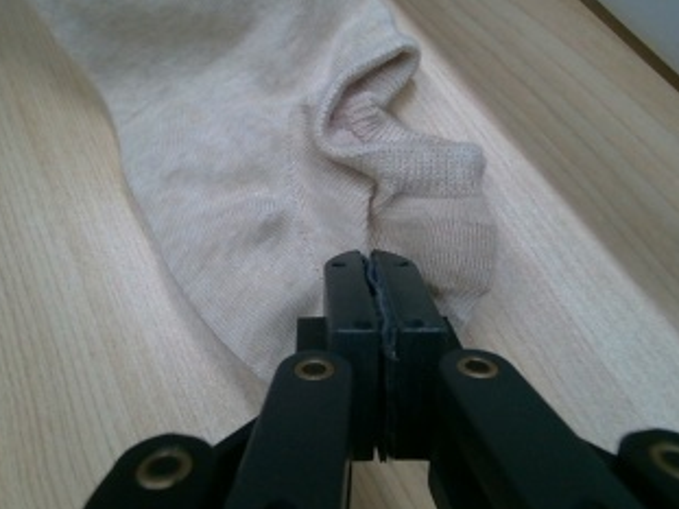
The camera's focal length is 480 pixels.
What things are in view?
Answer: A light-coloured sock and a black gripper are in view on a pale wood-grain surface.
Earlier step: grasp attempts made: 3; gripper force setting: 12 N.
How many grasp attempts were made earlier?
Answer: 3 attempts
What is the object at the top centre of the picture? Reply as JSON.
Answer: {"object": "sock"}
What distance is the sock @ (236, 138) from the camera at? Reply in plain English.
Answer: Estimated at 12.4 centimetres.
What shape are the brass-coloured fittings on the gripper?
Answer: Round rings
